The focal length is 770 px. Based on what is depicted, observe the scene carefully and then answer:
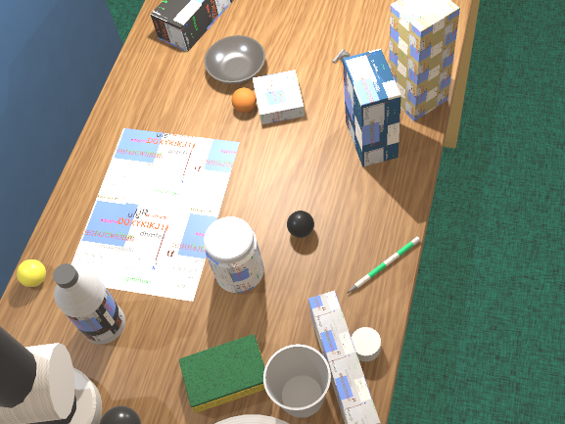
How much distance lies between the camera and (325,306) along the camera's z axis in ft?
3.472

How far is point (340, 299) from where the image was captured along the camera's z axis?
1152 millimetres

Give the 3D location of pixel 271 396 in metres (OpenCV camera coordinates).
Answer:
(-0.014, 0.238, 1.002)

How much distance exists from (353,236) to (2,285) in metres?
0.901

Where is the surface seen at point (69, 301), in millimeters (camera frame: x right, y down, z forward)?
(-285, 119, 1041)

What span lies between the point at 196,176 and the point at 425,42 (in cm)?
43.0

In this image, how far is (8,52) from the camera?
158.4 cm

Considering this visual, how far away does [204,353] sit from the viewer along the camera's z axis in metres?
1.096

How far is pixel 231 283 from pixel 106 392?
236mm

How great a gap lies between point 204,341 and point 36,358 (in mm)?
261

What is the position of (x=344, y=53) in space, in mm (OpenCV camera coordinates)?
(109, -281, 1367)

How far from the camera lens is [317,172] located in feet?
4.161

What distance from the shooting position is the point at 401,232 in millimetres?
1197

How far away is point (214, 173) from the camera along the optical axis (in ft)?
4.224

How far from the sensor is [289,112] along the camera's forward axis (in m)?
1.311

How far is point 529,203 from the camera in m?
1.934
